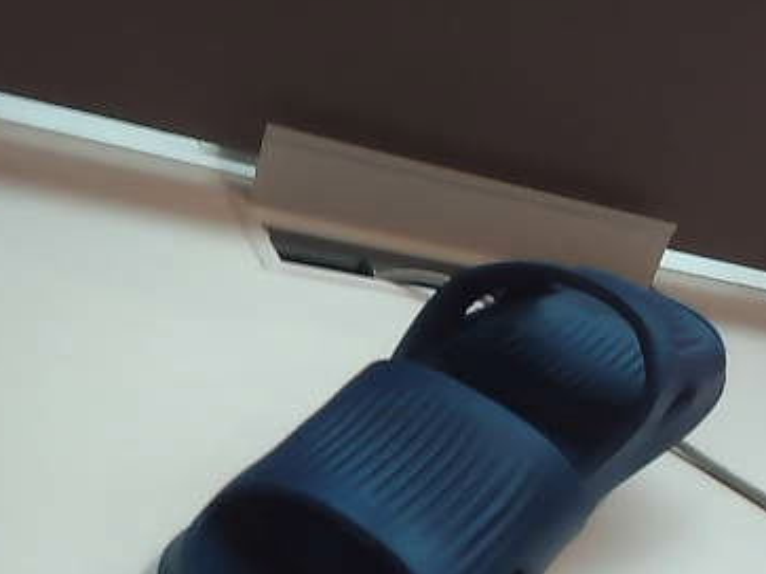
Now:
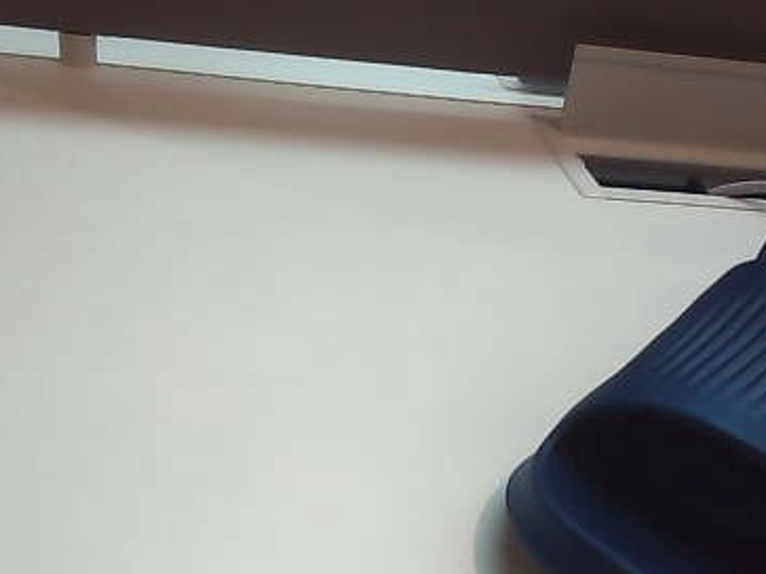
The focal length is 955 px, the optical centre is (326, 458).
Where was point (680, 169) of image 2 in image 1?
[353, 250]
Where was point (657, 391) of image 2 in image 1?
[296, 476]
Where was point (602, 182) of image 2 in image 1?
[283, 256]
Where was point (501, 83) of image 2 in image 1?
[197, 147]
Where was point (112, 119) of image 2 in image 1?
out of view
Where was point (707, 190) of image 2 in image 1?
[373, 274]
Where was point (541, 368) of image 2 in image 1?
[209, 437]
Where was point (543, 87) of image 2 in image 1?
[237, 155]
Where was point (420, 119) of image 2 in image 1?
[116, 172]
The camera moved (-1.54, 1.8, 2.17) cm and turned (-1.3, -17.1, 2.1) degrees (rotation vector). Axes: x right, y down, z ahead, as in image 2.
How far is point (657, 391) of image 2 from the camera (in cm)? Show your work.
In image 1: (296, 476)
Lens distortion: small
Corrected for the turn = (296, 476) rotated by (1.3, 17.1, -2.1) degrees = (588, 450)
Shift in x = 588 − 657 = -69 px
Pixels from centre = 588 − 326 = 262 px
Depth = (focal length × move right − pixels from centre × move ahead) / shift = (955 × (-1.54) − 262 × 2.17) / (-69) = (-1470.7 − 568.54) / (-69) = -2039.24 / (-69) = 29.6 cm
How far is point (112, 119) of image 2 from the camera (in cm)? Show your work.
In image 1: out of view, so can't triangulate
Depth by eye ≈ 57.0 cm
